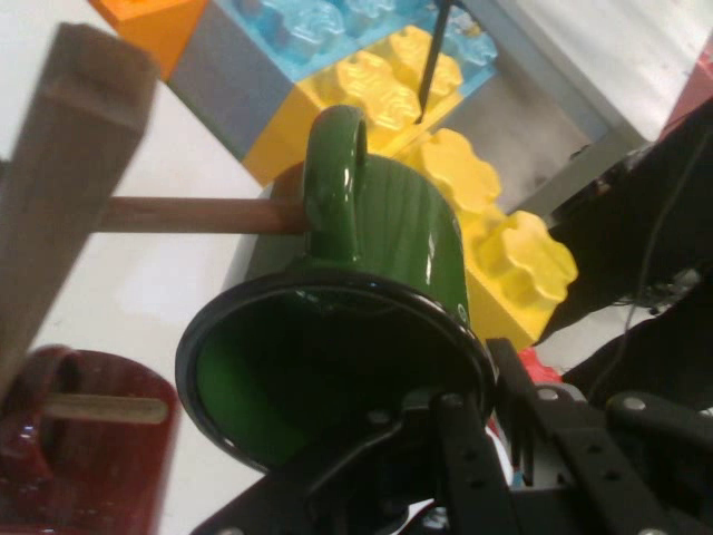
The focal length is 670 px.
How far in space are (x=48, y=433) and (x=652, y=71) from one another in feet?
4.892

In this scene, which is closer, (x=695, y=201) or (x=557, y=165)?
(x=695, y=201)

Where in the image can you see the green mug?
(368, 333)

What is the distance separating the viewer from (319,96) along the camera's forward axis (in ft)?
2.811

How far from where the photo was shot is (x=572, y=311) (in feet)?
3.270

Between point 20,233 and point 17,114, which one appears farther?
point 17,114

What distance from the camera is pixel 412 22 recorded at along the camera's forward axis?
3.535 feet

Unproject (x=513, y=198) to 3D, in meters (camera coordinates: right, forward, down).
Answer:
(0.479, 2.077, -0.209)

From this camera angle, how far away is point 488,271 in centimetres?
87.9

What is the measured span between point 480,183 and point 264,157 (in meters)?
0.295

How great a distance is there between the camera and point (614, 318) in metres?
2.008

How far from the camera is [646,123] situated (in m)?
1.252

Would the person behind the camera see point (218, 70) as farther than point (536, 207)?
No

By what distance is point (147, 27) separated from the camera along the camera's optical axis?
80.4 cm

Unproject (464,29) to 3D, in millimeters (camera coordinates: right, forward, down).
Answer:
(177, 1129, -395)

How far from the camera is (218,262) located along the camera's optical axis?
523 millimetres

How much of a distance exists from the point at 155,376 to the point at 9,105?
0.933 ft

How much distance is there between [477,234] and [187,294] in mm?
509

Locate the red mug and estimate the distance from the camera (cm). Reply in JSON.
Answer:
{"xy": [79, 446], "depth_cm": 27.9}
